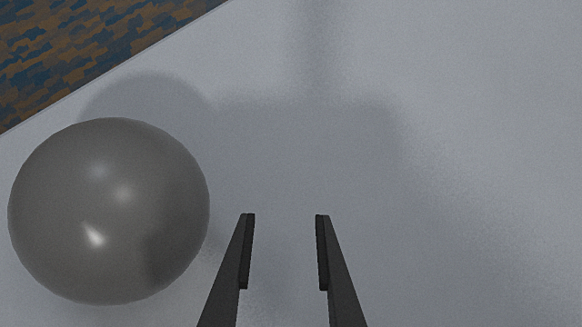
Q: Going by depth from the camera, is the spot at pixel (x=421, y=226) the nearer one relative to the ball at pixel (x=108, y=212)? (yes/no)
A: No.
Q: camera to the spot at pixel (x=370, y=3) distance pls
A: 20.6 centimetres.
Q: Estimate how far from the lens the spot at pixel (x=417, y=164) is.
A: 20.4 centimetres.
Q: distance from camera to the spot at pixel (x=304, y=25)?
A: 20.4 centimetres.
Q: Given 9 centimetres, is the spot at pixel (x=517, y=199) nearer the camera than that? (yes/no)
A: No.
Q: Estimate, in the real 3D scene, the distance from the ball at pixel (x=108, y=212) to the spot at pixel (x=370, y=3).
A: 14.7 centimetres.
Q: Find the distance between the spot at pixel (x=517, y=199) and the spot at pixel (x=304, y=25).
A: 12.7 centimetres.
